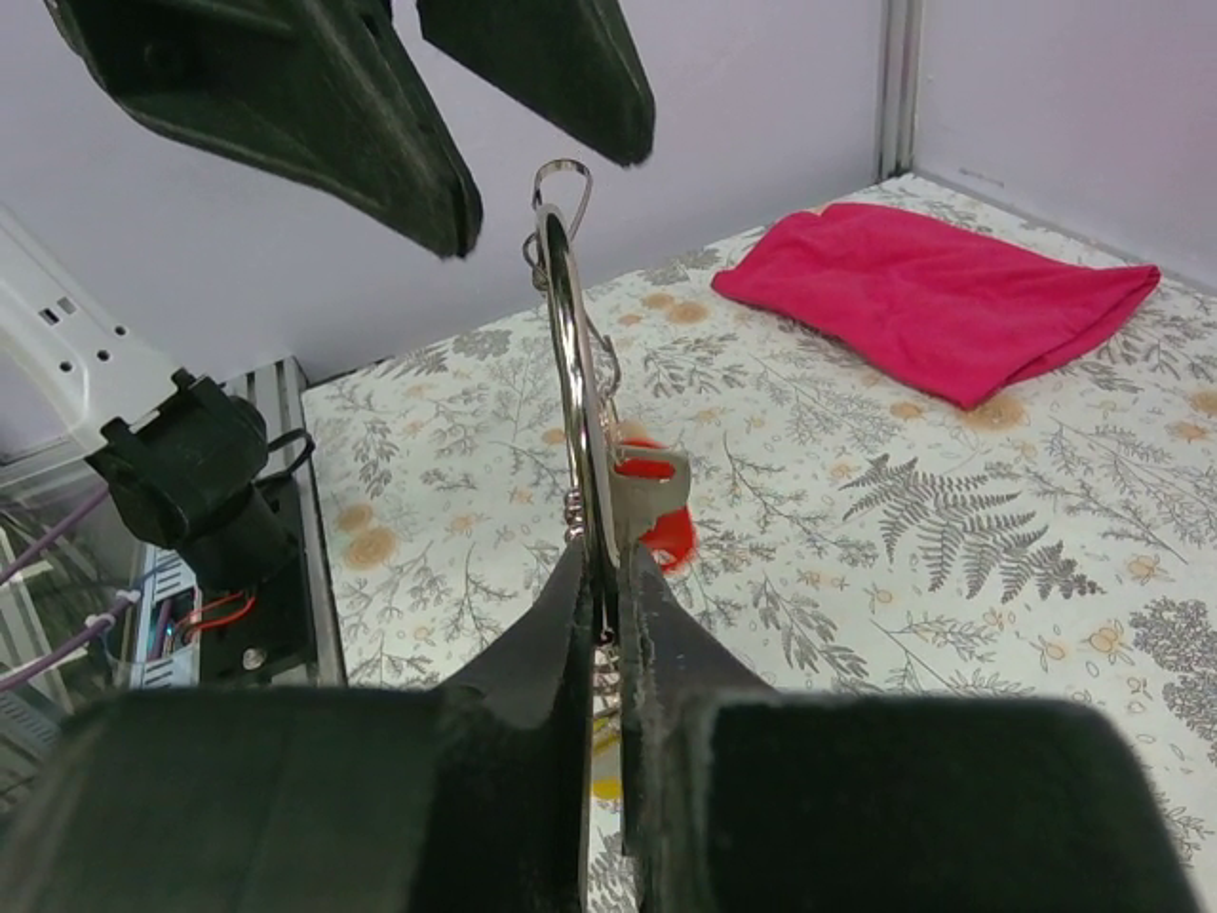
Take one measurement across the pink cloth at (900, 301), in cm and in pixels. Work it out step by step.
Real size ≈ 30.4 cm
Edges: (737, 265), (1095, 345)
Apparent size = √((1095 − 737)² + (345 − 265)²) = 367 px
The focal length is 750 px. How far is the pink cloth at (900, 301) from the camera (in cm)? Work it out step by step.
Depth = focal length × real size ÷ apparent size = 750 × 30.4 ÷ 367 = 62.1 cm
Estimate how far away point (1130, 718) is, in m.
0.349
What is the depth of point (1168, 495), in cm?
44.3
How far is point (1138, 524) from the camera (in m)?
0.431
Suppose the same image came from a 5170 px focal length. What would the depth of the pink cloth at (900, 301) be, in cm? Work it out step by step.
Depth = focal length × real size ÷ apparent size = 5170 × 30.4 ÷ 367 = 428.3 cm
